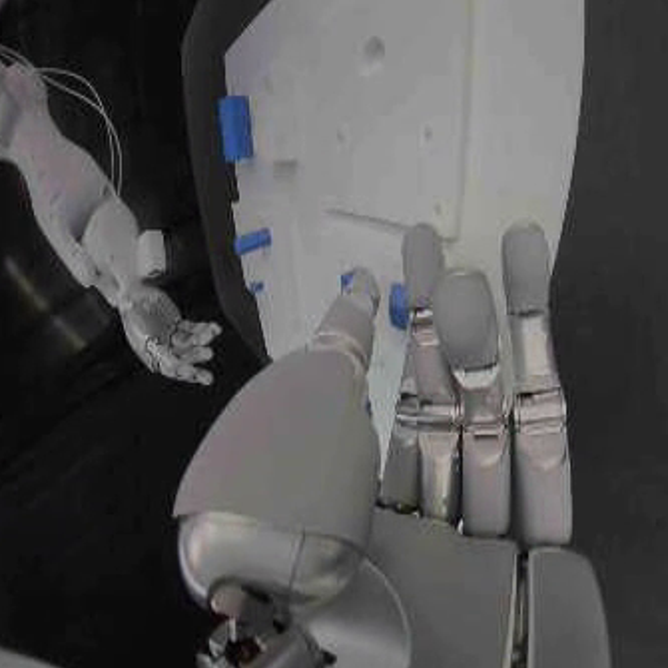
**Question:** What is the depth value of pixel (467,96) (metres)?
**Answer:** 0.097 m

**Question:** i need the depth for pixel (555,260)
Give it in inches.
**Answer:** 3.6 in

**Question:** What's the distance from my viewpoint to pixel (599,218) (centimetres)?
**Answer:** 7.1 cm

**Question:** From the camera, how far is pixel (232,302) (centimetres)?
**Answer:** 60.9 cm

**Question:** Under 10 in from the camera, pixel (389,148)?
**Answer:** Yes

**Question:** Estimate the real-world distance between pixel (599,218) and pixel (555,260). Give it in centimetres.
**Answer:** 2.5 cm

